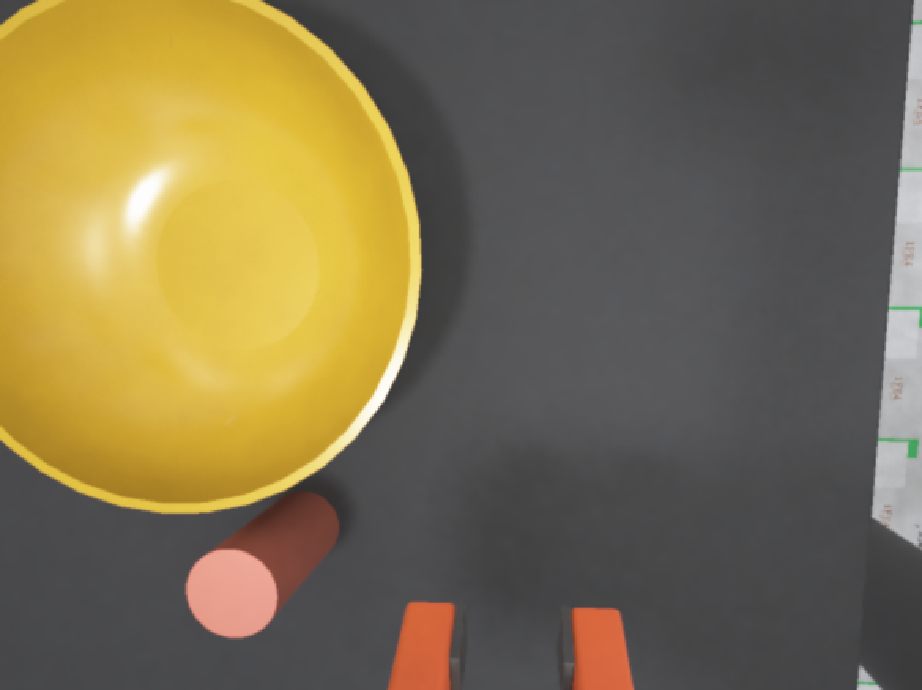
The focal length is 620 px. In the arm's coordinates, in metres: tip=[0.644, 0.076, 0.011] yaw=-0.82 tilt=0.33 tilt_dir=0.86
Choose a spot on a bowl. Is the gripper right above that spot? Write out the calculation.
Bowl: pixel (193, 251)
Spot straight below the gripper: (524, 494)
Error right in the picture ≈ -0.125 m
Error up in the picture ≈ 0.088 m
Picture right, in the arm's axes = (cos(yaw), sin(yaw)) = (cos(-0.82), sin(-0.82)) = (0.682, -0.731)
Picture up, in the arm's axes = (-sin(yaw), cos(yaw)) = (0.731, 0.682)
Move = error right * picture right + error up * picture up = -0.125 * (0.682, -0.731) + 0.088 * (0.731, 0.682) = (-0.021, 0.151) m
Goal = tip + move = (0.644, 0.076) + (-0.021, 0.151) = (0.623, 0.227) m
Length of the move = sqrt((-0.021)^2 + 0.151^2) = 0.152 m
Lined up (within 0.02 m)? 0.152 >= 0.02, so no
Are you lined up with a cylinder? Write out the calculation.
Cylinder: pixel (262, 564)
Spot straight below the gripper: (524, 494)
Error right in the picture ≈ -0.077 m
Error up in the picture ≈ -0.008 m
Picture right, in the arm's axes = (cos(yaw), sin(yaw)) = (cos(-0.82), sin(-0.82)) = (0.682, -0.731)
Picture up, in the arm's axes = (-sin(yaw), cos(yaw)) = (0.731, 0.682)
Move = error right * picture right + error up * picture up = -0.077 * (0.682, -0.731) + (-0.008) * (0.731, 0.682) = (-0.058, 0.051) m
Goal = tip + move = (0.644, 0.076) + (-0.058, 0.051) = (0.586, 0.127) m
Length of the move = sqrt((-0.058)^2 + 0.051^2) = 0.077 m
Lined up (within 0.02 m)? 0.077 >= 0.02, so no
